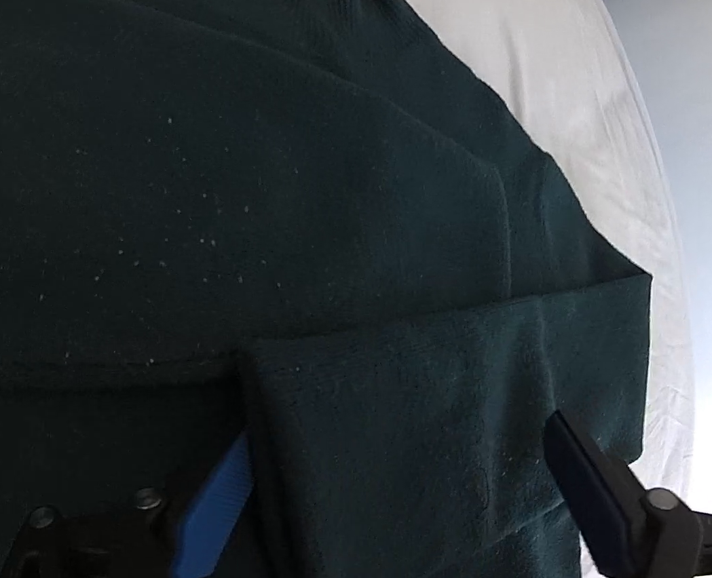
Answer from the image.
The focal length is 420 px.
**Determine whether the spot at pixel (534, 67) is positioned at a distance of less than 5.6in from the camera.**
No.

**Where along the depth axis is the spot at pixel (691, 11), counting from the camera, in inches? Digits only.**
35.1

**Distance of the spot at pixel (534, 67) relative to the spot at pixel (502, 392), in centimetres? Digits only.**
25.6

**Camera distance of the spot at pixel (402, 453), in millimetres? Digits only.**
112

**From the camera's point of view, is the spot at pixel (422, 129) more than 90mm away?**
Yes.

